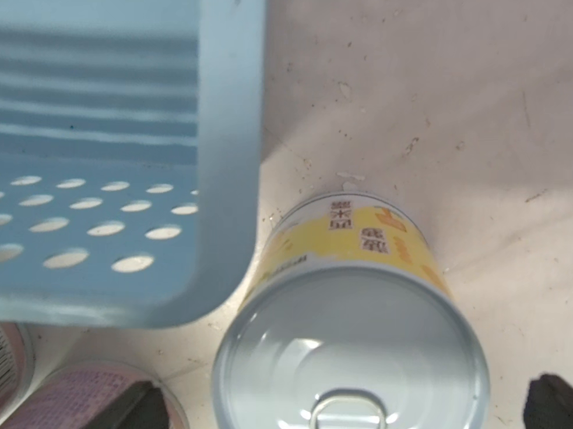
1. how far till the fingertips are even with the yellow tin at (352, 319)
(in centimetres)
Estimated 1.4 centimetres.
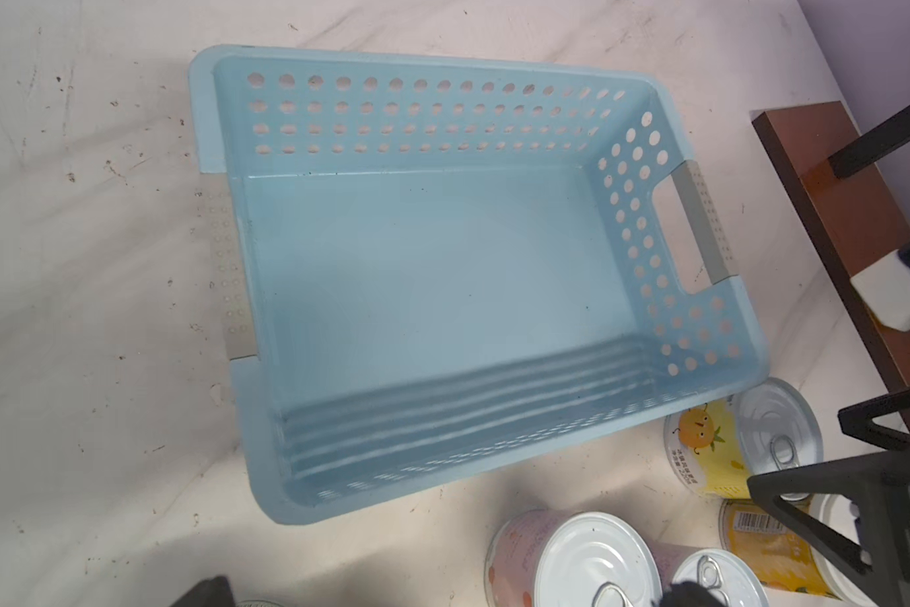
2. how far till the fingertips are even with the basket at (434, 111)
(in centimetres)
Estimated 25.2 centimetres.
